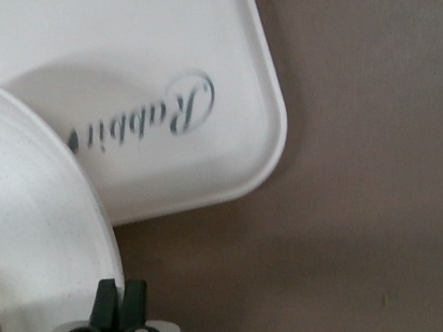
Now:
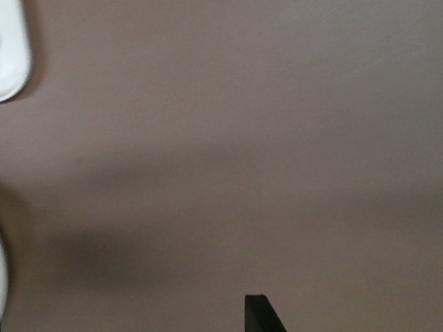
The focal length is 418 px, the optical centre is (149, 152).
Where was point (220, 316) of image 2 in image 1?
out of view
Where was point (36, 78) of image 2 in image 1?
[284, 149]
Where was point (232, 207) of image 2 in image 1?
out of view
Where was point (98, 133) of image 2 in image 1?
[424, 239]
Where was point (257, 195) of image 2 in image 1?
out of view
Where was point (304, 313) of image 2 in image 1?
out of view
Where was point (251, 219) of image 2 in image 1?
out of view
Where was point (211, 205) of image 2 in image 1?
out of view
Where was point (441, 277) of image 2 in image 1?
out of view
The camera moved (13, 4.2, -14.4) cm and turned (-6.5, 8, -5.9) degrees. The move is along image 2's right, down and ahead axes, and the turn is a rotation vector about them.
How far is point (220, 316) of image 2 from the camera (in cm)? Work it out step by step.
In image 1: out of view, so can't triangulate
Depth: about 33.9 cm
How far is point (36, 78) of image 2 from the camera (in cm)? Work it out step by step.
In image 1: (284, 149)
Lens distortion: small
Without the rotation = (284, 149) rotated by (6.5, -8, 5.9) degrees = (225, 113)
Shift in x = 225 - 36 = 189 px
Pixels from centre = 225 - 149 = 76 px
Depth = (focal length * move right - pixels from centre * move ahead) / shift = (418 * 13 - 76 * (-14.4)) / 189 = (5434 - (-1094.4)) / 189 = 6528.4 / 189 = 34.5 cm
